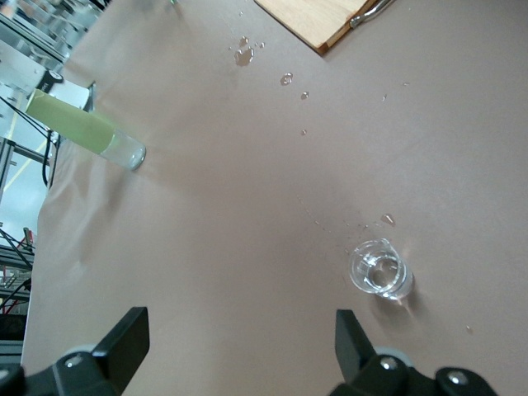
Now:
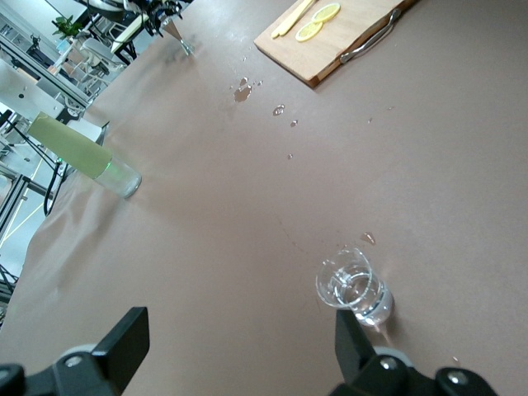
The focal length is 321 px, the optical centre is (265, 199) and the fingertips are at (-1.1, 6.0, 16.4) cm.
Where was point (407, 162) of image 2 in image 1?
[424, 143]
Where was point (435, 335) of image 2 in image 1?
[451, 308]
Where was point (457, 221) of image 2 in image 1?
[472, 205]
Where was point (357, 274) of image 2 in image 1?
[381, 256]
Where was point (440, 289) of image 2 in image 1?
[456, 269]
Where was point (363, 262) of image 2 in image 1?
[389, 249]
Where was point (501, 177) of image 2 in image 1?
[514, 163]
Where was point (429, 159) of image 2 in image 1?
[445, 142]
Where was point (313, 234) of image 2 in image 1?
[335, 214]
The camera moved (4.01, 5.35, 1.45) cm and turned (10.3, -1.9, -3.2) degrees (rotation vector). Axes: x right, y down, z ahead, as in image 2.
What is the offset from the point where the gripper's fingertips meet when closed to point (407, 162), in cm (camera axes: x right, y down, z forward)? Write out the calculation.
Match in image 1: (424, 143)
Lens distortion: small
With the camera's turn undone = (424, 143) rotated by (-10.3, 1.9, 3.2) degrees = (437, 210)
Shift in y = 210 - 162 = 48 px
Pixels from centre = 210 - 199 = 11 px
Depth = (focal length * move down - pixels from centre * move ahead) / shift = (321 * 5.35 - 11 * 1.45) / 48 = (1717.35 - 15.95) / 48 = 1701.4 / 48 = 35.4 cm
Right of the camera ≈ 15.8 cm
Down from the camera ≈ -4.2 cm
Offset = (right, down, depth) - fingertips = (15.8, -4.2, 35.4) - (-1.1, 6.0, 16.4) = (16.9, -10.2, 19.0) cm
Between the fingers? no
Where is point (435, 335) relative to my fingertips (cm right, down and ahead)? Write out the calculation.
Match in image 1: (451, 308)
Lens distortion: small
With the camera's turn undone = (451, 308) rotated by (-10.3, 1.9, 3.2) degrees = (474, 393)
Shift in y = 393 - 335 = 58 px
Pixels from centre = 393 - 199 = 194 px
Depth = (focal length * move down - pixels from centre * move ahead) / shift = (321 * 5.35 - 194 * 1.45) / 58 = (1717.35 - 281.3) / 58 = 1436.05 / 58 = 24.8 cm
Right of the camera ≈ 13.3 cm
Down from the camera ≈ 10.7 cm
Offset = (right, down, depth) - fingertips = (13.3, 10.7, 24.8) - (-1.1, 6.0, 16.4) = (14.4, 4.7, 8.4) cm
Between the fingers? no
